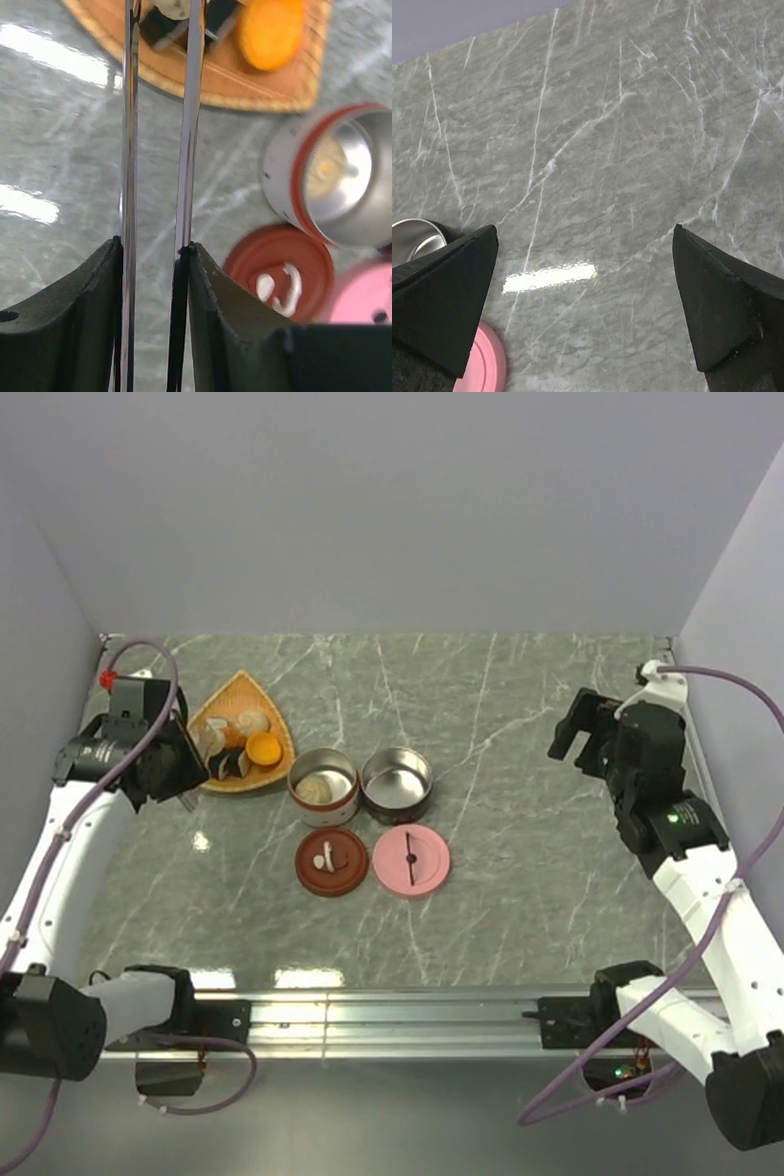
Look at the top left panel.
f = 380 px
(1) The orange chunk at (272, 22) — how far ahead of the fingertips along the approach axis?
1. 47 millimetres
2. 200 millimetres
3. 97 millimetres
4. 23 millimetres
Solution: 2
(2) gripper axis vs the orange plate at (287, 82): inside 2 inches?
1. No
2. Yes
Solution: 1
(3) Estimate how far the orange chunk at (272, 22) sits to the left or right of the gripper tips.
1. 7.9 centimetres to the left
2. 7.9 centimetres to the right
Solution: 2
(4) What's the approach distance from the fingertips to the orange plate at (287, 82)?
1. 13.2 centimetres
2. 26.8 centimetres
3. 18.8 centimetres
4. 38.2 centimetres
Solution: 3
